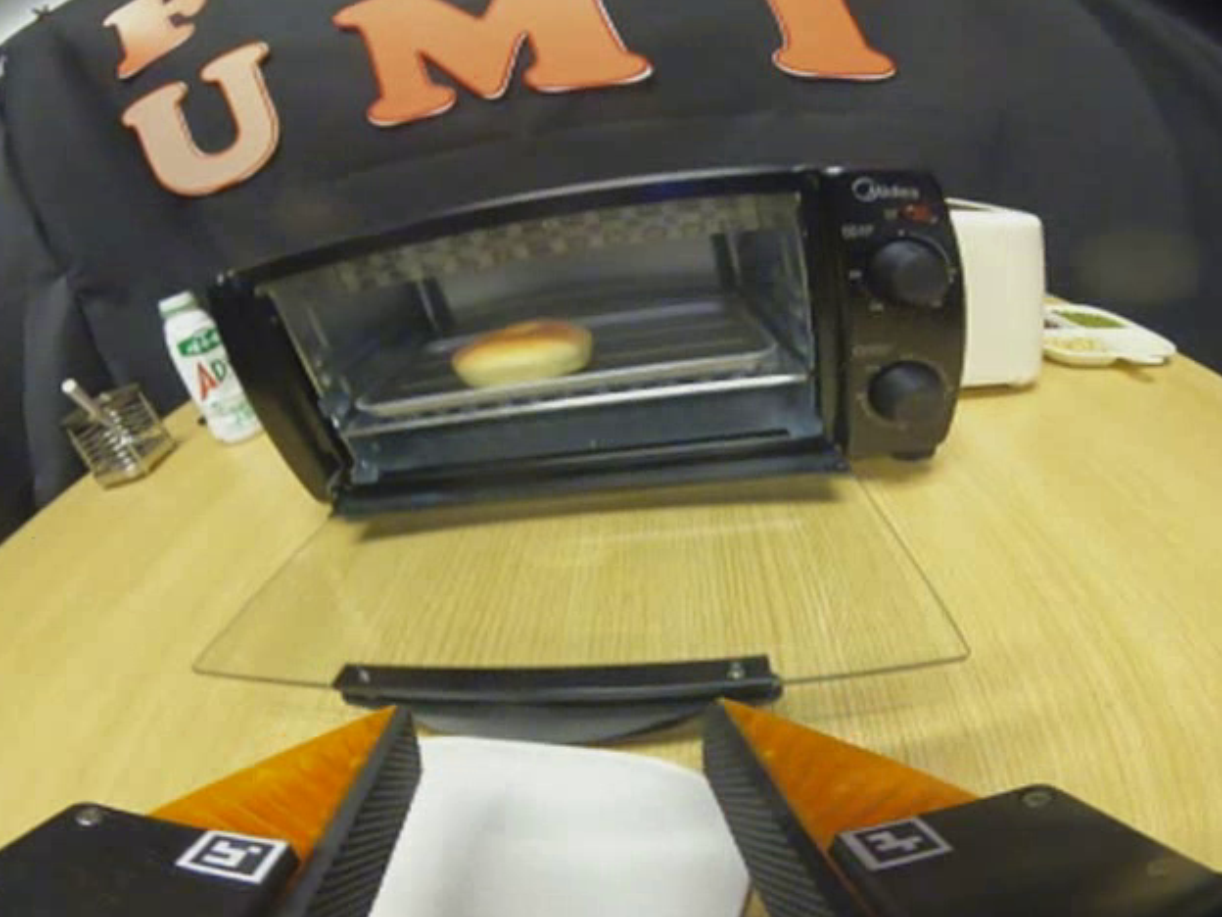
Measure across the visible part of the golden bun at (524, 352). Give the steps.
Physical size ≈ 7.9 cm
Opposite edges: (450, 364), (592, 343)
Apparent size = √((592 − 450)² + (364 − 343)²) = 144 px
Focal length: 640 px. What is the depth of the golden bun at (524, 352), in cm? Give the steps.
Distance from the camera = focal length × physical size / apparent size = 640 × 7.9 / 144 = 35.1 cm
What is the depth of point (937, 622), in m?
0.214
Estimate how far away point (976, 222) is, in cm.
31.3
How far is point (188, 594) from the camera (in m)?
0.359
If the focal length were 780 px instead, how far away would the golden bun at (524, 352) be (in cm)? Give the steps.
Distance from the camera = focal length × physical size / apparent size = 780 × 7.9 / 144 = 42.8 cm
